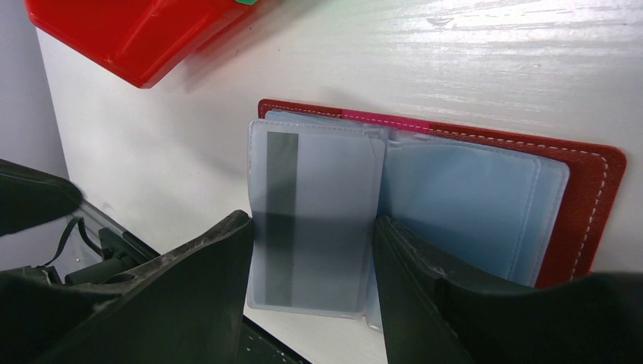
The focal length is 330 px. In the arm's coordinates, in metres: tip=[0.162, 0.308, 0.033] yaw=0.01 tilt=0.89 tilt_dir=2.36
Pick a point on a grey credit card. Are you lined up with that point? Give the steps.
Grey credit card: at (315, 189)
Spot straight below the gripper: (313, 220)
Error right in the image ≈ 0.004 m
Error up in the image ≈ 0.016 m
Image right, in the arm's axes = (cos(yaw), sin(yaw)) = (cos(0.01), sin(0.01)) = (1.000, 0.010)
Image up, in the arm's axes = (-sin(yaw), cos(yaw)) = (-0.010, 1.000)
Move = error right × image right + error up × image up = 0.004 × (1.000, 0.010) + 0.016 × (-0.010, 1.000) = (0.004, 0.016) m
Goal = tip + move = (0.162, 0.308) + (0.004, 0.016) = (0.166, 0.324) m
Distance to move = √(0.004² + 0.016²) = 0.016 m
Lined up (within 0.02 m)? 0.016 < 0.02, so yes
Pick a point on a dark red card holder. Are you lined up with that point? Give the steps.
Dark red card holder: at (591, 197)
Spot straight below the gripper: (313, 220)
Error right in the image ≈ 0.094 m
Error up in the image ≈ 0.027 m
Image right, in the arm's axes = (cos(yaw), sin(yaw)) = (cos(0.01), sin(0.01)) = (1.000, 0.010)
Image up, in the arm's axes = (-sin(yaw), cos(yaw)) = (-0.010, 1.000)
Move = error right × image right + error up × image up = 0.094 × (1.000, 0.010) + 0.027 × (-0.010, 1.000) = (0.094, 0.028) m
Goal = tip + move = (0.162, 0.308) + (0.094, 0.028) = (0.256, 0.336) m
Distance to move = √(0.094² + 0.028²) = 0.098 m
Lined up (within 0.02 m)? 0.098 ≥ 0.02, so no
